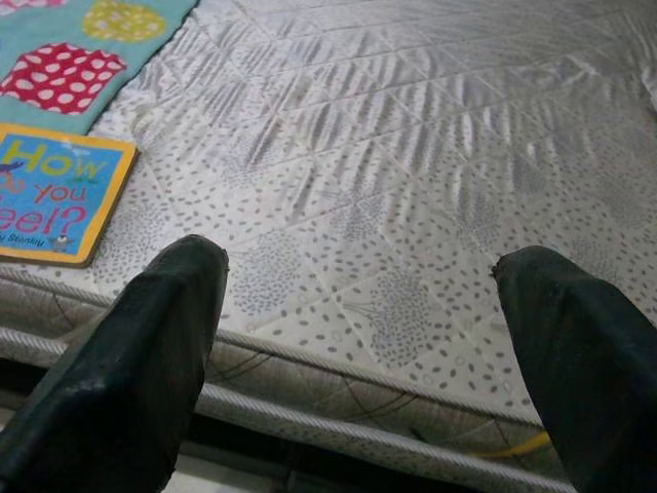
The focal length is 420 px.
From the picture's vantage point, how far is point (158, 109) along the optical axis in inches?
23.72

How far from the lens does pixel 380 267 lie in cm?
48.3

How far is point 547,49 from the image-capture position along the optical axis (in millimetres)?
885

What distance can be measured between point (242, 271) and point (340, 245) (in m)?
0.117

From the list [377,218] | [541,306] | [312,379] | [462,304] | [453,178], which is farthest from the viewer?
[453,178]

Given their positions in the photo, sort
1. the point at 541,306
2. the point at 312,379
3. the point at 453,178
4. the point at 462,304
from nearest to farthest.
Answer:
the point at 541,306
the point at 312,379
the point at 462,304
the point at 453,178

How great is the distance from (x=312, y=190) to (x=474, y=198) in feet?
0.736

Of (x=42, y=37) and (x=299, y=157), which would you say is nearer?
(x=299, y=157)

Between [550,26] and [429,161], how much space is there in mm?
637

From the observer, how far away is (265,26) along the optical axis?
2.550 feet

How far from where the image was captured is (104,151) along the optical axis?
0.535 m

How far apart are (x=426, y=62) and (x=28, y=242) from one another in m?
0.693

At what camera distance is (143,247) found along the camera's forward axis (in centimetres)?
46.3

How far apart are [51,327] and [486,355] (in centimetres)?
45.3

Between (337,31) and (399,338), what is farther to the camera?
(337,31)

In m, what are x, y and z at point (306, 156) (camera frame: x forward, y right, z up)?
(0.579, -0.029, 0.122)

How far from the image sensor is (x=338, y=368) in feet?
1.342

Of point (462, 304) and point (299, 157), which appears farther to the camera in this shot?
point (299, 157)

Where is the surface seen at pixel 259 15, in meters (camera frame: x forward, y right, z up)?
(0.798, -0.132, 0.440)

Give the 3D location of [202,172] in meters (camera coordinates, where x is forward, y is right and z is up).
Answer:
(0.539, -0.162, 0.094)

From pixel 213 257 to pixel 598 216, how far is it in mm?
646

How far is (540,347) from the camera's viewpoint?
0.083 m

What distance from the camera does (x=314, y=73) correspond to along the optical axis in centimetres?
70.4
